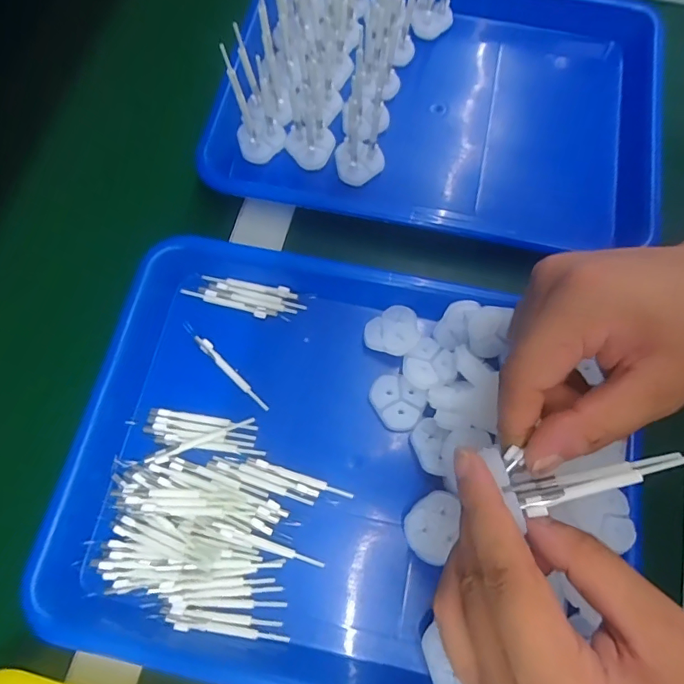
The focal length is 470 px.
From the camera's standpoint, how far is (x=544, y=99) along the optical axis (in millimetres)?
400

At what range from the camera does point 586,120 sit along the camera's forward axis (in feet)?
1.304

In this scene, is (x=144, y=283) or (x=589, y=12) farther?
(x=589, y=12)

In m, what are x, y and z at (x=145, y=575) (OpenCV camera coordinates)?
(-0.113, 0.134, 0.271)

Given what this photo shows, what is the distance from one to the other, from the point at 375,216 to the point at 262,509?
20.7 centimetres

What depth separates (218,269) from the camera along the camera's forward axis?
332 mm

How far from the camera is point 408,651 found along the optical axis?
272mm

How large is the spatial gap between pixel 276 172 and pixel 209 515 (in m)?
0.254

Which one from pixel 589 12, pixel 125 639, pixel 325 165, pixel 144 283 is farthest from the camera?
pixel 589 12

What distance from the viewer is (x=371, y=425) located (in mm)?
307

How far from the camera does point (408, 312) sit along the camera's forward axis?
0.319 metres

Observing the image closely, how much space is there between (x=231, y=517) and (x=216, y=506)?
1.1 centimetres

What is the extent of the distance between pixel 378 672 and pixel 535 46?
0.489 m

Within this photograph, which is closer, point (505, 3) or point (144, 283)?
point (144, 283)

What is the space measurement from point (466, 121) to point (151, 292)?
0.278 m

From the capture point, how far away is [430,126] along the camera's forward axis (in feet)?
1.258

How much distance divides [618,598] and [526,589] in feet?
0.139

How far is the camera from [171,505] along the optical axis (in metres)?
0.280

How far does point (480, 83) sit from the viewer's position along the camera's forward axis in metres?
0.395

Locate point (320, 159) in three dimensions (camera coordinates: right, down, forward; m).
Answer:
(-0.017, -0.140, 0.363)

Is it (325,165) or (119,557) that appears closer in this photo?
(119,557)

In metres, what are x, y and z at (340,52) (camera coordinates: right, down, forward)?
(-0.001, -0.231, 0.379)

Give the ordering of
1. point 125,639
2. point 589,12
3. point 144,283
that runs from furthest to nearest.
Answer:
point 589,12
point 144,283
point 125,639
